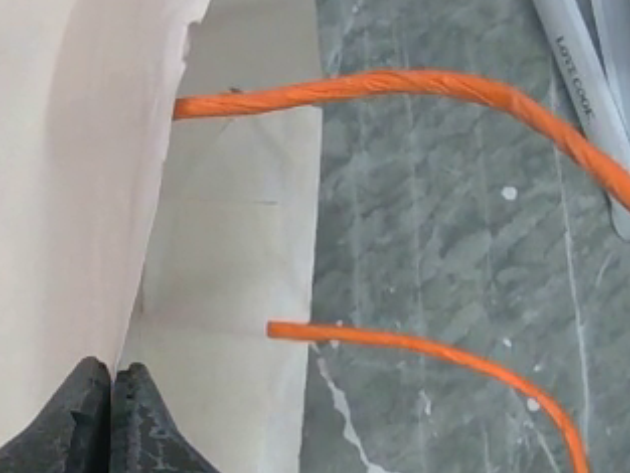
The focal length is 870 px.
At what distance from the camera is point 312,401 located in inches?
14.52

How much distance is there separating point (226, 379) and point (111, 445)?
13.2cm

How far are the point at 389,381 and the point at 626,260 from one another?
13.4 cm

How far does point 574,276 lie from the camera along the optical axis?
426mm

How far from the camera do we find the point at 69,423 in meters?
0.106

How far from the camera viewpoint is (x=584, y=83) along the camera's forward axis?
44.9 cm

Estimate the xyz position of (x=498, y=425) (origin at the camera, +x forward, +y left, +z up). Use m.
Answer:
(0.397, -0.077, -0.083)

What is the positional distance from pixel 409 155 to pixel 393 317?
74 millimetres

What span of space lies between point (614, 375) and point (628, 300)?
0.118ft

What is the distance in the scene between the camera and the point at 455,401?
0.392m

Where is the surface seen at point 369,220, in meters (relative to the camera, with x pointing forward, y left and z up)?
(0.395, -0.022, 0.007)

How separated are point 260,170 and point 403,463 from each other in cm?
18.3

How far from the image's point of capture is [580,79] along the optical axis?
0.448 m

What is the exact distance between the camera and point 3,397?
20.0cm

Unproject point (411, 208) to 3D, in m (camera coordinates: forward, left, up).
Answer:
(0.403, -0.040, 0.012)

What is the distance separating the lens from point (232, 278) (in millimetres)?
242

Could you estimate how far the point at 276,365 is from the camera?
24.5 centimetres
